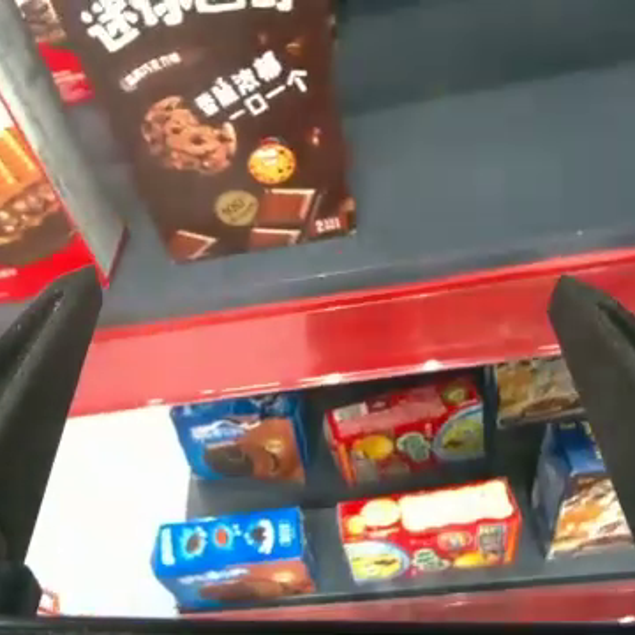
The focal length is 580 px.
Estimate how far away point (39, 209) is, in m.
0.229
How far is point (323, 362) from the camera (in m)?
0.239
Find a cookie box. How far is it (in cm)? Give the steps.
Location: (433, 530)
Edge pixels: (344, 544), (520, 518)
Apparent span = sqrt((520 - 344)^2 + (544 - 518)^2) = 178 px
Actual span: about 13.8 cm
Distance from the camera = focal length * actual span / apparent span = 580 * 13.8 / 178 = 45.0 cm
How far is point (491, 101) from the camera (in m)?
0.301
